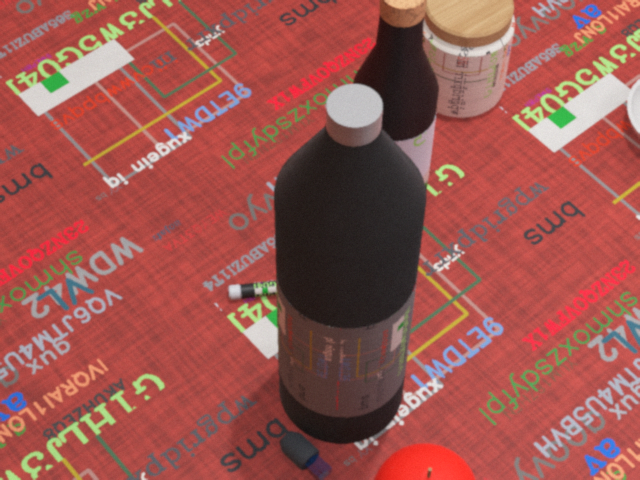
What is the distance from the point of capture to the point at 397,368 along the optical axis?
929mm

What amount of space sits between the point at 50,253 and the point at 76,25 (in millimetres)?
233

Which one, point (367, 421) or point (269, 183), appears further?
point (269, 183)

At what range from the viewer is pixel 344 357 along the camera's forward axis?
88.2 centimetres

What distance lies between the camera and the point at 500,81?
112.7 cm

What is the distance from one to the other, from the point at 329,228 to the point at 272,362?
255 mm

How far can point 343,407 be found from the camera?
3.074 ft

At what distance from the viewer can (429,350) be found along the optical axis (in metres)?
1.024

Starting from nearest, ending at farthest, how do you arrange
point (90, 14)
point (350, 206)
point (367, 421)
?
point (350, 206) → point (367, 421) → point (90, 14)

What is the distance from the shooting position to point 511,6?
1.084m

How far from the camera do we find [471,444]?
98.2 centimetres

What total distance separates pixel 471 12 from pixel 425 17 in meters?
0.036

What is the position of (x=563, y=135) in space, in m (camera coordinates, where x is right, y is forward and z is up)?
(0.196, 1.139, 0.084)

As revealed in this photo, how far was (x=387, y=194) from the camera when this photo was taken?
77.9cm

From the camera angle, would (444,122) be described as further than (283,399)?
Yes

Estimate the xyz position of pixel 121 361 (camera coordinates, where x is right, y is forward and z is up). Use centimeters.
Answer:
(-14.2, 101.6, -8.7)

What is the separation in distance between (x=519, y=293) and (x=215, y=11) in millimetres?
370
